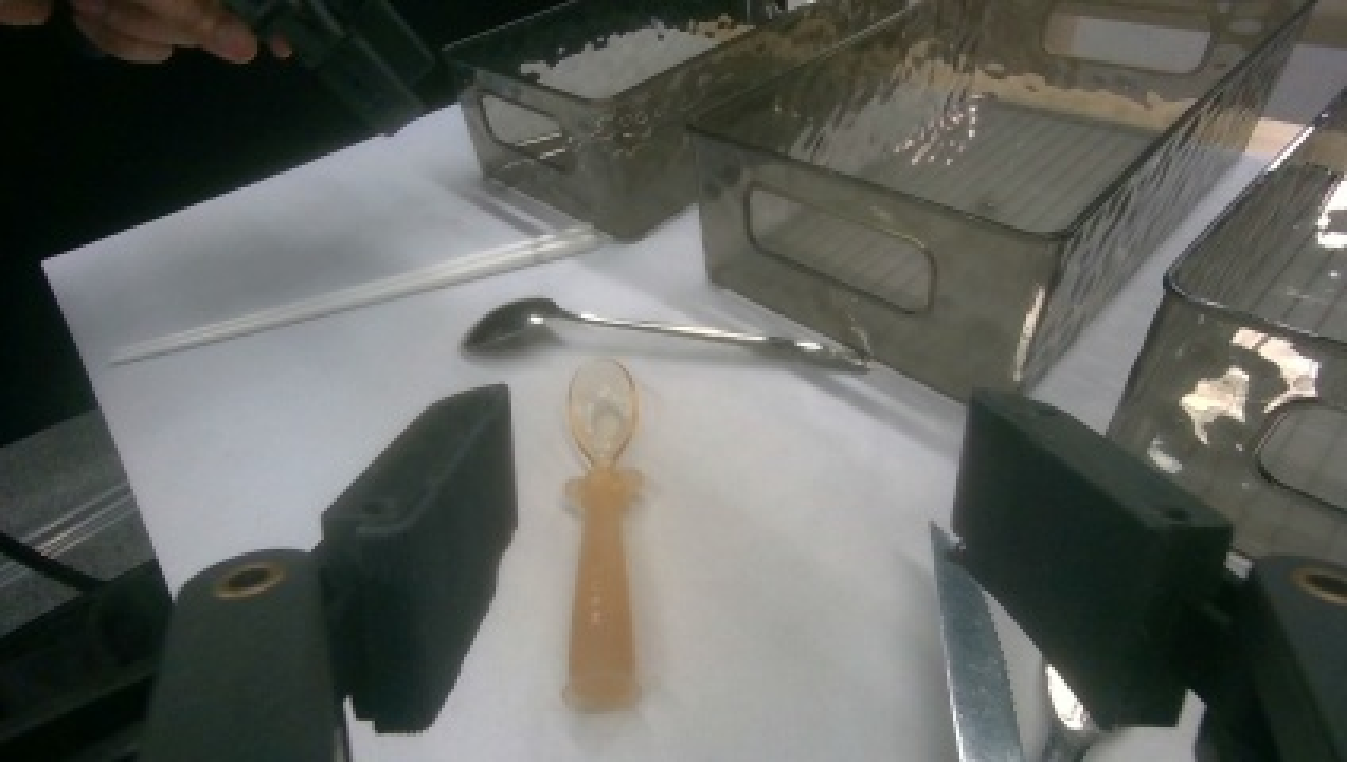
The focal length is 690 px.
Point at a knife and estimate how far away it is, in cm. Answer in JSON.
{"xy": [973, 661], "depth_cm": 17.3}
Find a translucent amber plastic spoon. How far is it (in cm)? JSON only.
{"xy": [602, 690], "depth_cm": 18.4}
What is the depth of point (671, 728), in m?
0.18
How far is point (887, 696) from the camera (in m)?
0.18
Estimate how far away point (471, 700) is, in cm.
19.6
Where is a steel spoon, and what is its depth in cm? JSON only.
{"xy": [516, 319], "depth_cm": 32.0}
